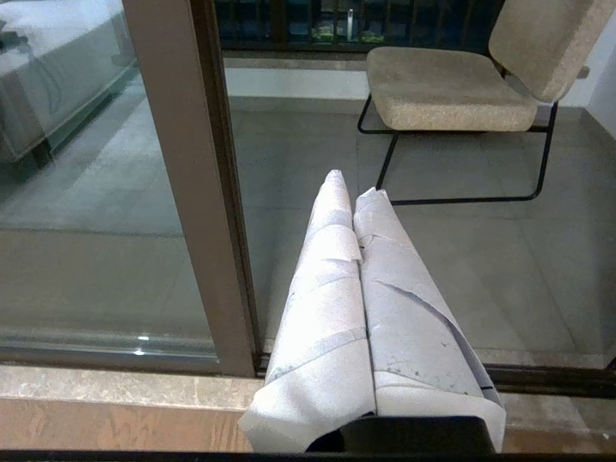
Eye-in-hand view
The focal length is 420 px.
[INFO] the surface at <605, 57> / the surface at <120, 402> distance (m): 2.41
[INFO] depth margin the surface at <489, 222> over the surface at <106, 396> (m): 0.52
[INFO] the surface at <527, 172> camera distance (m): 1.75
[INFO] the surface at <252, 85> z distance from camera (m): 2.19
[INFO] the surface at <605, 57> depth estimate (m): 1.93
[INFO] distance the surface at <489, 222> to the surface at <242, 18> (m): 1.54
